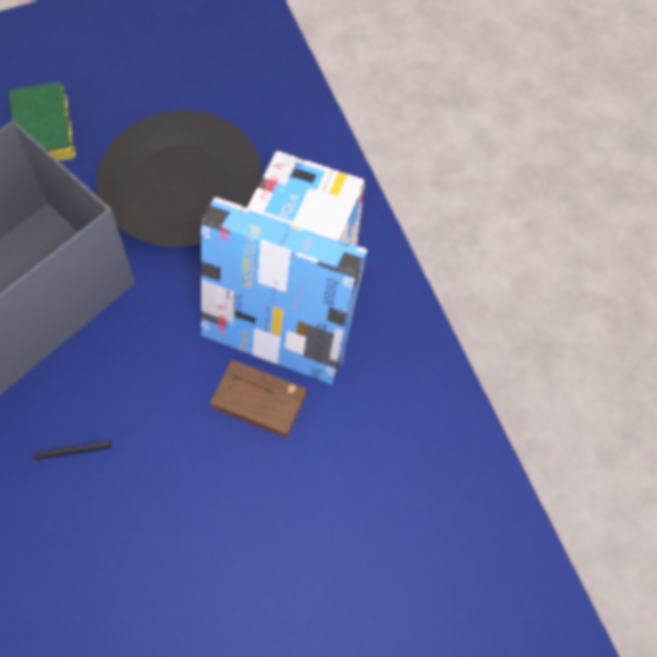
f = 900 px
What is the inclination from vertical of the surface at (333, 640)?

About 90°

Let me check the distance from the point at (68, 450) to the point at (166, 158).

About 37.9 centimetres

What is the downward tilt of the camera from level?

About 64°

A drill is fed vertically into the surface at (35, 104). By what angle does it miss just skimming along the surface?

About 90°

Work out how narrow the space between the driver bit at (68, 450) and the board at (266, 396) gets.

About 11.0 centimetres

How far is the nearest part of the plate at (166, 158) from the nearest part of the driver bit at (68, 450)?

About 23.1 centimetres

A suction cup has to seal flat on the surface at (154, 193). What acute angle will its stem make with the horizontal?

About 90°

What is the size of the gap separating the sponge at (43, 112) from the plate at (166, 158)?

About 4.0 centimetres

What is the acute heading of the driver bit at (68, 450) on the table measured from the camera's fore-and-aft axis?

About 75°

